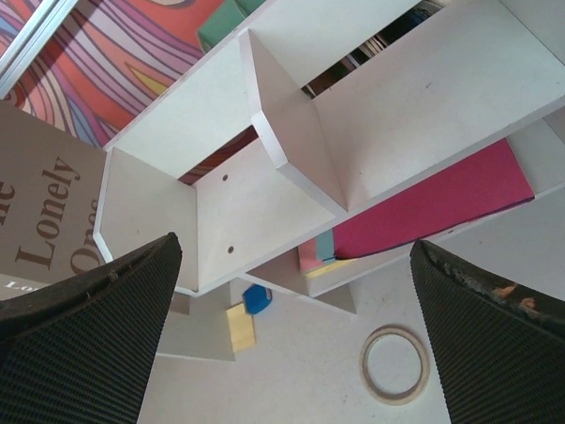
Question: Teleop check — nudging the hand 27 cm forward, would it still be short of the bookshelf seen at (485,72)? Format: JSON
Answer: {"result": false}

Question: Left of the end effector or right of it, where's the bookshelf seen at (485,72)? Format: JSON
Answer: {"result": "right"}

